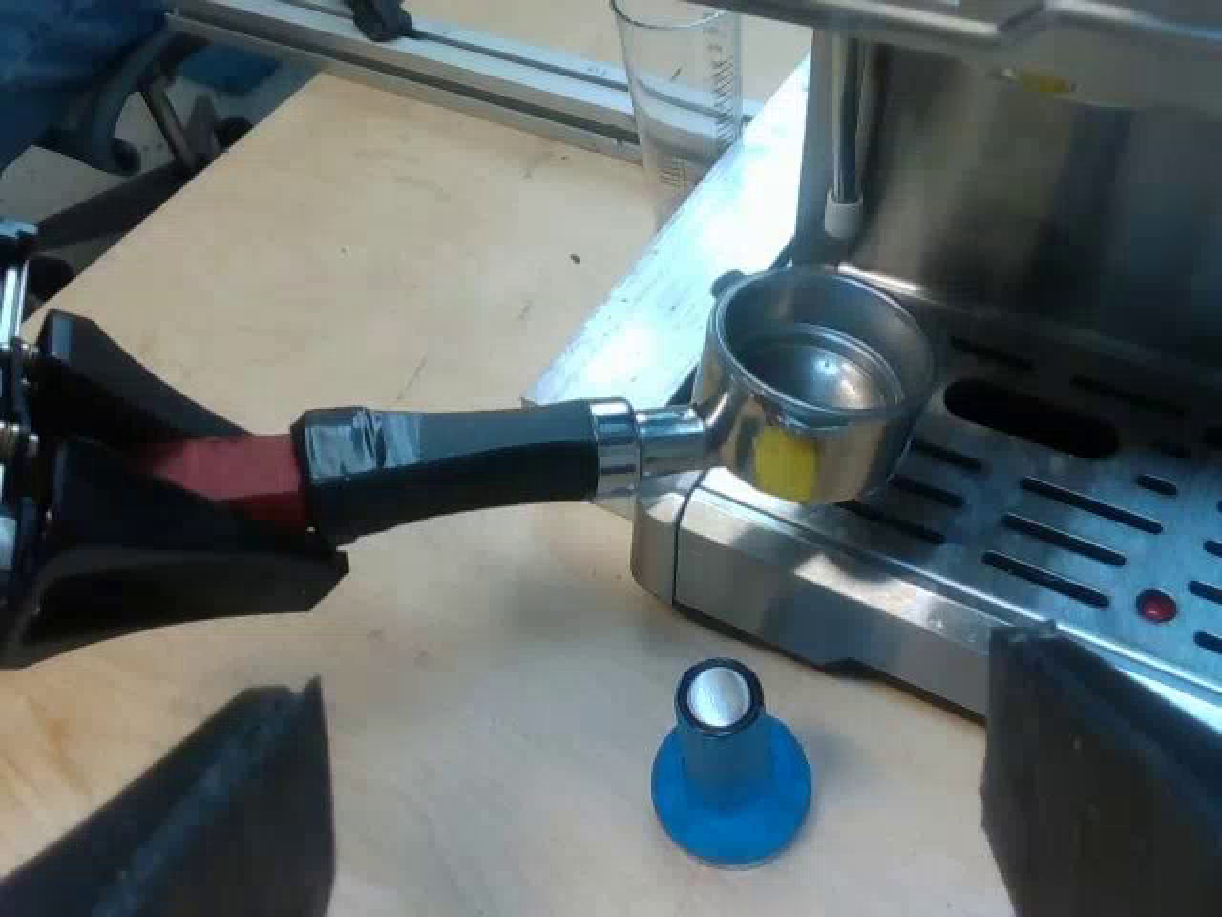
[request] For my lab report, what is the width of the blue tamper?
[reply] Around 4.9cm, I'd say.
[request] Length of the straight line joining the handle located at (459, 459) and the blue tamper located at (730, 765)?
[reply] I get 12.1cm.
